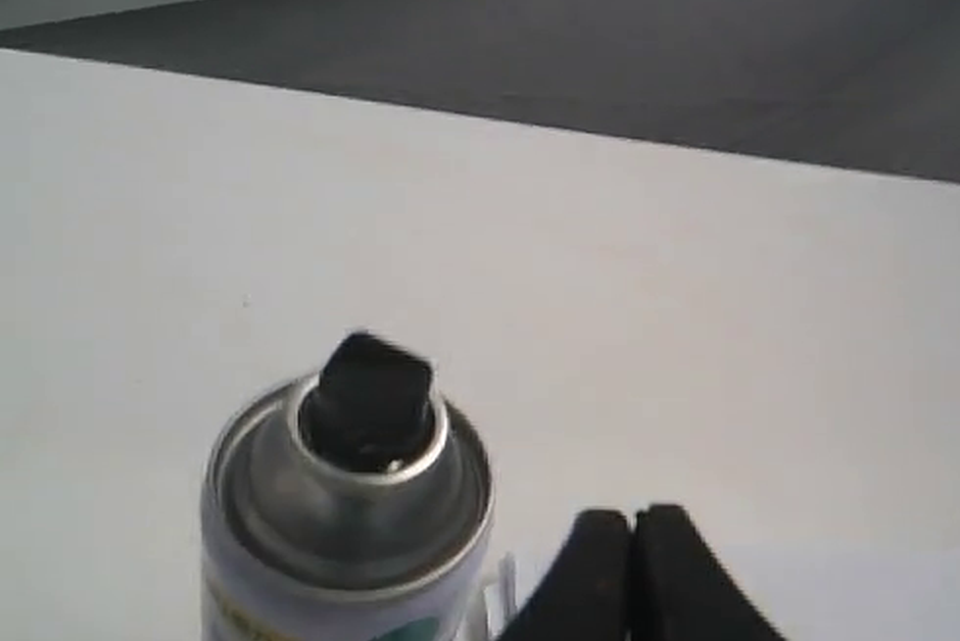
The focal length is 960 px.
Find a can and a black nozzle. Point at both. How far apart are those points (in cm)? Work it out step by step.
Can: at (345, 498), depth ≈ 18.8 cm
Black nozzle: at (367, 420), depth ≈ 18.5 cm
Offset in the image plane ≈ 1.6 cm
Depth offset = 18.8 − 18.5 = 0.3 cm
Straight-line distance = √(offset in the image plane² + depth offset²) = √(1.6² + 0.3²) = 1.6 cm
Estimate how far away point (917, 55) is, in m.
0.927
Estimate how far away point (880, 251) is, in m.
0.570
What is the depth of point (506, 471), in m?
0.386
